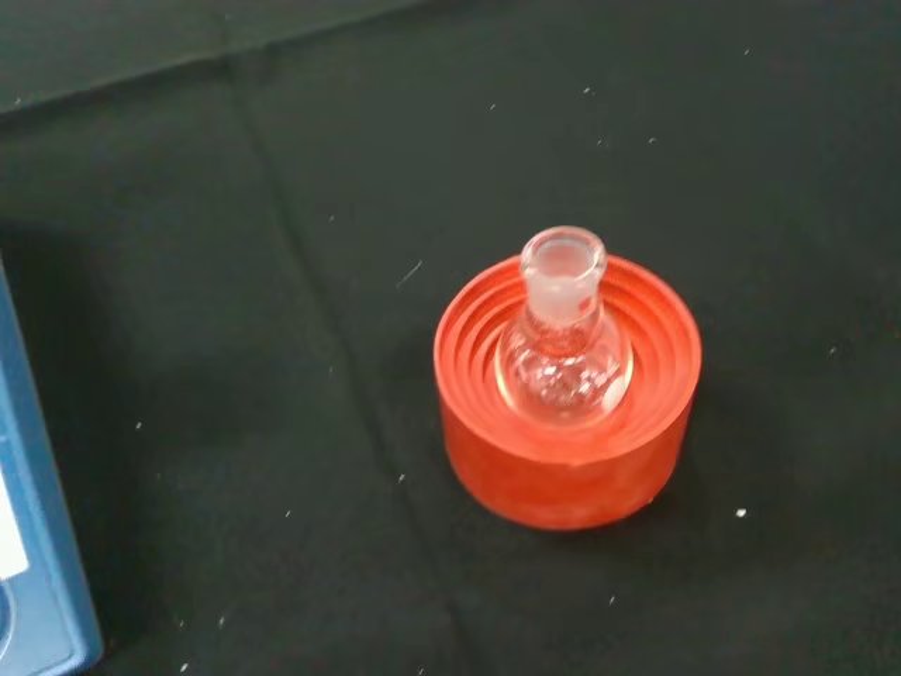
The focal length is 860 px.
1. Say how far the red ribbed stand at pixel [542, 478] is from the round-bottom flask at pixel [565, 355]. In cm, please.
It's about 4.2 centimetres.
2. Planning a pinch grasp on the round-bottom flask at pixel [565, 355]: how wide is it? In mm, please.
Close to 37 millimetres.
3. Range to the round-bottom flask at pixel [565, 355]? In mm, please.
The round-bottom flask at pixel [565, 355] sits about 288 millimetres away.
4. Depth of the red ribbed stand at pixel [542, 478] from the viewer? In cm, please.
The red ribbed stand at pixel [542, 478] sits about 28.6 centimetres away.
